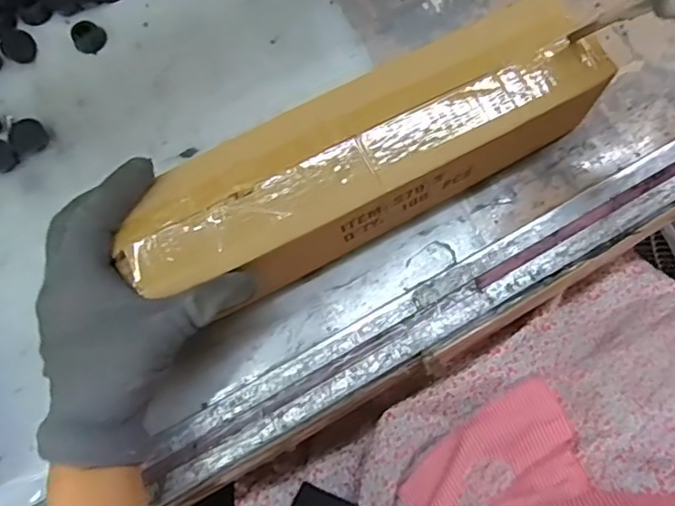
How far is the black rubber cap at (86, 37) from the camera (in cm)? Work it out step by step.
Endpoints: (70, 36), (107, 36)
Real size ≈ 2.9 cm
Size in pixels = 107 − 70 = 37 px
Focal length ≈ 570 px
Distance from the camera = focal length × real size ÷ size in pixels = 570 × 2.9 ÷ 37 = 44.7 cm
